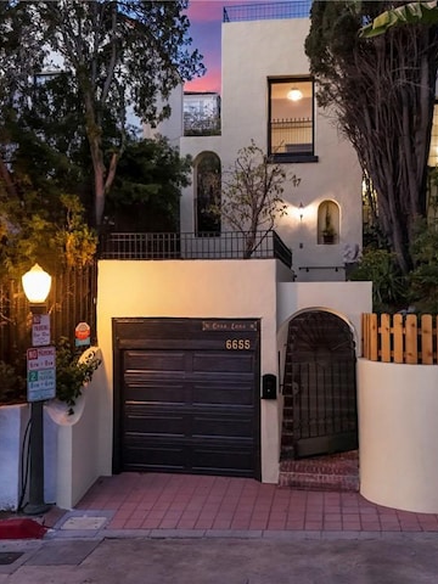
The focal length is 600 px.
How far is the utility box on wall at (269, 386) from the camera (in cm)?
883.6
